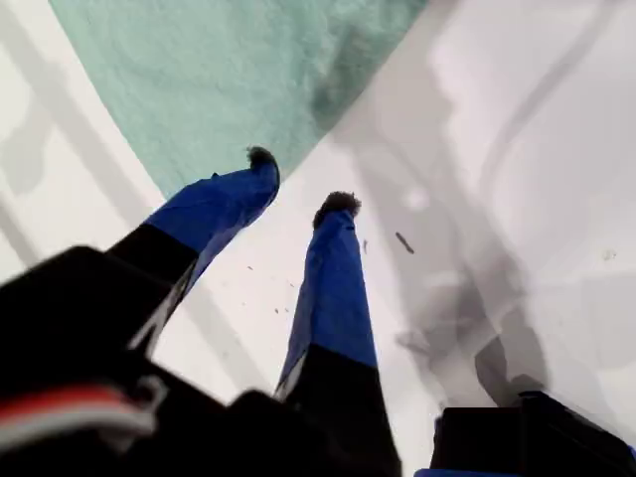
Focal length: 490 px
- From where the camera sits, does pixel <415, 97> lie nearer than pixel <612, 102>? (Y/N)
- N
- How far is pixel <415, 97> from pixel <612, 102>? Reply in plain English.
- Going straight from pixel <415, 97> to pixel <612, 102> covers 9.0 cm.
- Guess how far pixel <600, 107> is from the lens. Reply in plain English.
- Pixel <600, 107> appears at a camera distance of 22.3 cm.
- how far away is pixel <485, 383> from the camera in this shot
Reply in plain English.
- By my estimate, pixel <485, 383> is 30.0 cm from the camera.
